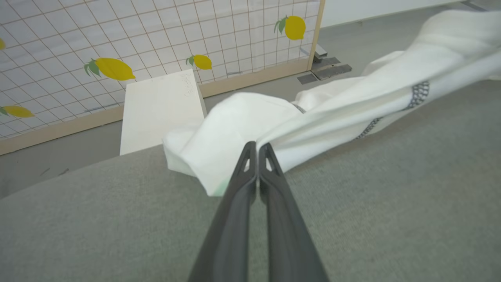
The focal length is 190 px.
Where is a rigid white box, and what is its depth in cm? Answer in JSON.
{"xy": [156, 109], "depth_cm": 54.5}
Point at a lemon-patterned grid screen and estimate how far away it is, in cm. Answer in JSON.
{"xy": [156, 35], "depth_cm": 53.0}
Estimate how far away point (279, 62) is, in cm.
74.4
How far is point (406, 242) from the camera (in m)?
0.134
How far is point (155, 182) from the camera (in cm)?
18.3
